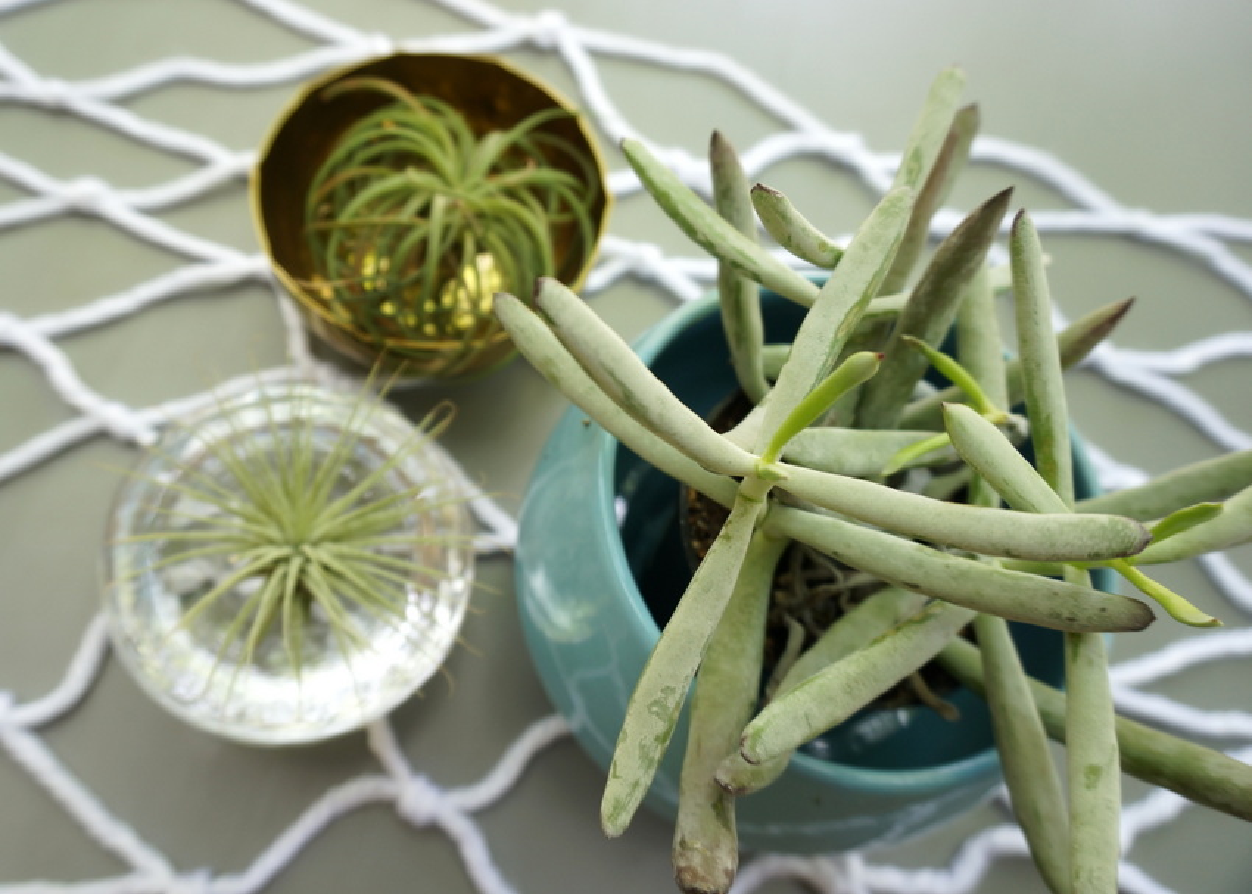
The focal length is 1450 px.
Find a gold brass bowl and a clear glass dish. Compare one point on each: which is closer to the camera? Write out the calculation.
Gold brass bowl: at (324, 130), depth ≈ 47.6 cm
Clear glass dish: at (321, 654), depth ≈ 42.4 cm
Compare the depths: 42.4 < 47.6
Closer to the camera: clear glass dish
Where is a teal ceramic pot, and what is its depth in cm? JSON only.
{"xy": [617, 628], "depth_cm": 32.2}
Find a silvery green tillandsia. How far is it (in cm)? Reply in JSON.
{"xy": [295, 528], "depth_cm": 40.1}
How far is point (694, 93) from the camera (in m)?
0.518
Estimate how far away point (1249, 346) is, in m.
0.514
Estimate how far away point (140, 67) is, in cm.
49.6
